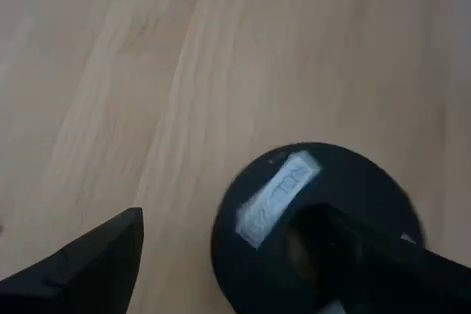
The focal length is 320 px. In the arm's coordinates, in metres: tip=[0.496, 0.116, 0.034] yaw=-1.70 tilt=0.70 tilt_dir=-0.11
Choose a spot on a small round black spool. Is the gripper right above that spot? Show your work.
Small round black spool: at (272, 297)
Where the gripper would land: (232, 223)
Offset right in the image ≈ 0.012 m
Offset up in the image ≈ -0.024 m
Image right, in the arm's axes = (cos(yaw), sin(yaw)) = (cos(-1.70), sin(-1.70)) = (-0.129, -0.992)
Image up, in the arm's axes = (-sin(yaw), cos(yaw)) = (0.992, -0.129)
Move = offset right × image right + offset up × image up = 0.012 × (-0.129, -0.992) + (-0.024) × (0.992, -0.129) = (-0.025, -0.009) m
Goal = tip + move = (0.496, 0.116) + (-0.025, -0.009) = (0.471, 0.107) m
Length of the move = √((-0.025)² + (-0.009)²) = 0.027 m
Lined up (within 0.02 m)? 0.027 ≥ 0.02, so no
